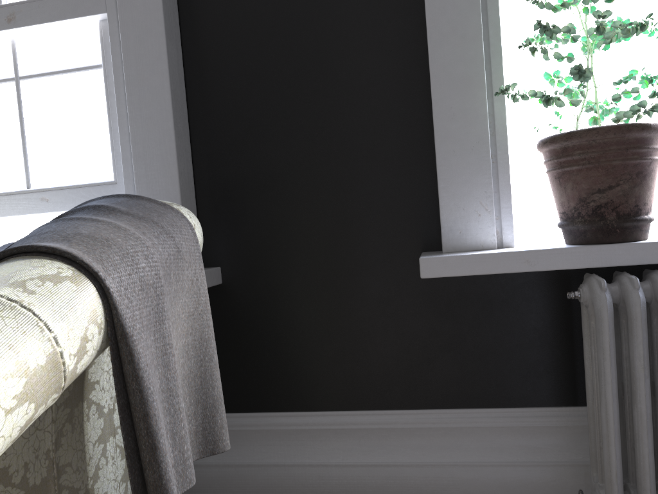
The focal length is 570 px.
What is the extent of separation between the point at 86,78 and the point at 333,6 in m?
1.02

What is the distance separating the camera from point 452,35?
74.3 inches

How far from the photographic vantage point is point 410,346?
6.95 ft

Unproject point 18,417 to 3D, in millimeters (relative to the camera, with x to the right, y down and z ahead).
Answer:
(-370, 189, 680)

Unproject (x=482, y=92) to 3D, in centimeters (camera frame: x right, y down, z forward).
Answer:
(51, -55, 188)

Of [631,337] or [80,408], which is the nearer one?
[80,408]

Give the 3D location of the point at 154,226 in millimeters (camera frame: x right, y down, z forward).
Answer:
(-332, -60, 1085)

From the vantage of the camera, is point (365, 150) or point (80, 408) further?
point (365, 150)

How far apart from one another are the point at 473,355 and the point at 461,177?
0.65 m

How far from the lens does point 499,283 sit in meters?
2.04

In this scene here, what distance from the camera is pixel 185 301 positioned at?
1144 millimetres

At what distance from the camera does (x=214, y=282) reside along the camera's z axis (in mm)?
2172

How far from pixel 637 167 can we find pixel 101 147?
6.26 ft

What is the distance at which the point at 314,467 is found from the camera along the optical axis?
218 centimetres

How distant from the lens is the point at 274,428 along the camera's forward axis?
222 centimetres

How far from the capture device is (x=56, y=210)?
229cm

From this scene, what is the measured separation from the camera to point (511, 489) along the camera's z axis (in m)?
2.04

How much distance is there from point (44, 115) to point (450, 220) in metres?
1.67

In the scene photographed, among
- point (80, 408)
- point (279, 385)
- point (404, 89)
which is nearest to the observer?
point (80, 408)

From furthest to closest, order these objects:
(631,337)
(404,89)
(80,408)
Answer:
(404,89), (631,337), (80,408)

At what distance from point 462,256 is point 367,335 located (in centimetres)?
55

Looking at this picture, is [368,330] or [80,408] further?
[368,330]

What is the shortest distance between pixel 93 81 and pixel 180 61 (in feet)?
1.23
